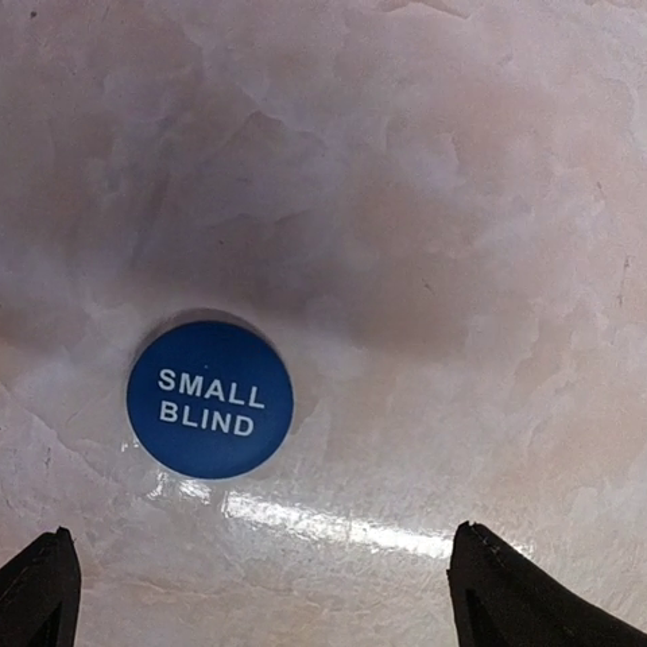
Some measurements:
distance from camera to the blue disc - 0.135 m
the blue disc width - 0.049 m
